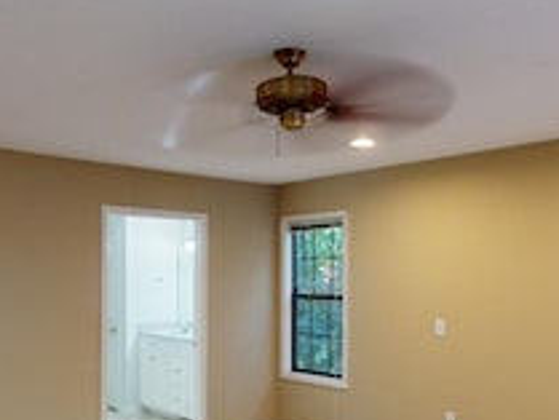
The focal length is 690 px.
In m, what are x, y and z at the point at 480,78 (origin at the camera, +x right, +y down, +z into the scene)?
(0.89, -0.57, 3.15)

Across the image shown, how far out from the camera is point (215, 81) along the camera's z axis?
3149 mm

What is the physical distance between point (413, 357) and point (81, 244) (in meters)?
2.64

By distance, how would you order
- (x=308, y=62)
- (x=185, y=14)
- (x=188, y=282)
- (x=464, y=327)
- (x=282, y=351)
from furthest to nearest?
1. (x=188, y=282)
2. (x=282, y=351)
3. (x=464, y=327)
4. (x=308, y=62)
5. (x=185, y=14)

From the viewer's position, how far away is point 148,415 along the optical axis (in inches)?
276

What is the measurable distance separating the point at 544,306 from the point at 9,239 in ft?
11.9

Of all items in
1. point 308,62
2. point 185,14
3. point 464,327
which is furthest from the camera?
point 464,327

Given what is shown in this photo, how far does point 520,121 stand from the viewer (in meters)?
4.00

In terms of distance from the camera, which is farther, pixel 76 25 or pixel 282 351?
pixel 282 351

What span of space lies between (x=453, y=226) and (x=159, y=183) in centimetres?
232

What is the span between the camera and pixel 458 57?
285 centimetres

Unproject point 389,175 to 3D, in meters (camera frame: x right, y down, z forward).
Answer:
(0.86, -0.25, 5.53)

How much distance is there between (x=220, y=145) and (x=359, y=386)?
7.84ft

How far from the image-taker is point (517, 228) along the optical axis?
4677 mm

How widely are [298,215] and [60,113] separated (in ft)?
9.47

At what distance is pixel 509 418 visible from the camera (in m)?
4.60

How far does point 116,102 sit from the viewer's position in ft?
11.6

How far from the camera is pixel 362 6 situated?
2336mm

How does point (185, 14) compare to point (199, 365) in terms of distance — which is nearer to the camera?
point (185, 14)

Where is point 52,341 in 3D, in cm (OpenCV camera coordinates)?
(-164, 95, 489)

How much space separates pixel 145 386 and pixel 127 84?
4.47 m

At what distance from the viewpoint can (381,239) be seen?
18.2 ft

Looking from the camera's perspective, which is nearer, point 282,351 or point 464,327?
point 464,327
